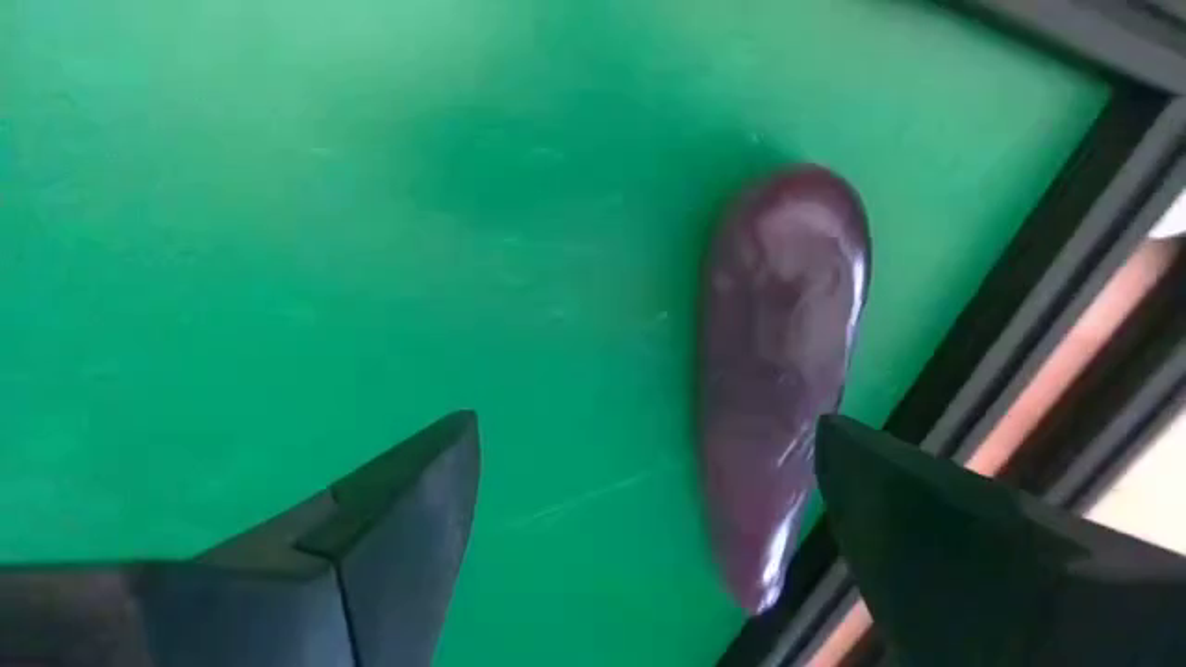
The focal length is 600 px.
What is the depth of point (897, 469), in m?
0.084
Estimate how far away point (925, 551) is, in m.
0.076
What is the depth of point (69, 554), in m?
0.218
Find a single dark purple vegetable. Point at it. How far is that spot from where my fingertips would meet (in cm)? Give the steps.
Where the fingertips would meet: at (654, 438), depth: about 10.9 cm
Single dark purple vegetable: at (779, 371), depth: about 15.7 cm
Forward = object depth - fingertip depth = 15.7 - 10.9 = 4.8 cm
Right of the fingertips: about 3.7 cm
Down from the fingertips: about -0.9 cm
Total distance = sqrt(forward^2 + right^2 + down^2) = sqrt(4.8^2 + 3.7^2 + (-0.9)^2) = 6.1 cm
